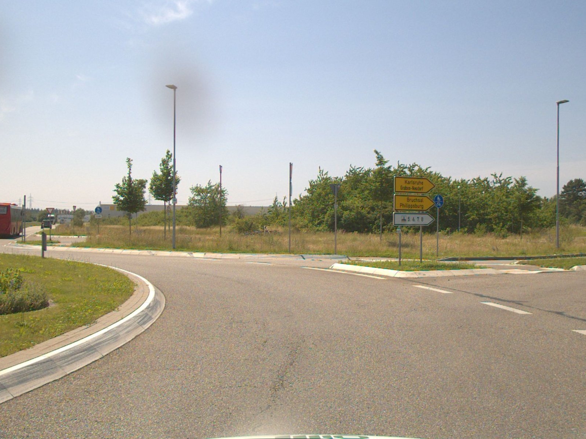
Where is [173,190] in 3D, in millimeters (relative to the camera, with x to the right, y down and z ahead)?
(-7061, -1652, 34748)

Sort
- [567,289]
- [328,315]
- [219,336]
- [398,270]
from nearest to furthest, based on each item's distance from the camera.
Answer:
[219,336] → [328,315] → [567,289] → [398,270]

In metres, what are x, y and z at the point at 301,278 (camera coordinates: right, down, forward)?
(0.24, 1.49, 15.68)

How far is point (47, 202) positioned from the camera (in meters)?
45.1

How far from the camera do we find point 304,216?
247 feet

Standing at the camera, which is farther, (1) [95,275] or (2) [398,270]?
(2) [398,270]

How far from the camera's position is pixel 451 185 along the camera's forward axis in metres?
67.7

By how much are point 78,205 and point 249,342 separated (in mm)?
45316

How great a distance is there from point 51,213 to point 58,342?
42.2 m

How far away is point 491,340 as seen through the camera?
7850 mm

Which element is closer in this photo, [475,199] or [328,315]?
[328,315]

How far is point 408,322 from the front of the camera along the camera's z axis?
9156 millimetres

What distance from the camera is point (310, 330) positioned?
27.1ft

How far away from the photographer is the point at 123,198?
4264 centimetres

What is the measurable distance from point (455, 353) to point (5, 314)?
575 cm

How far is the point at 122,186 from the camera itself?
42955 mm

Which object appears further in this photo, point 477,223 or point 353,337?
point 477,223

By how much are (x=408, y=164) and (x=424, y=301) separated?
224ft

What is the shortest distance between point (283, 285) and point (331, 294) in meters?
2.06

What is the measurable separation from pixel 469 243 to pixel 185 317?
98.3 ft

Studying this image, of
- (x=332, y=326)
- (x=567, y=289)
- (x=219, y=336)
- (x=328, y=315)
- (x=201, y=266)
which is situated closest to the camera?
(x=219, y=336)

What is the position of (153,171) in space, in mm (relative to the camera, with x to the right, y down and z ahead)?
(-8190, -2671, 34670)

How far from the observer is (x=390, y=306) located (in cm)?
1093
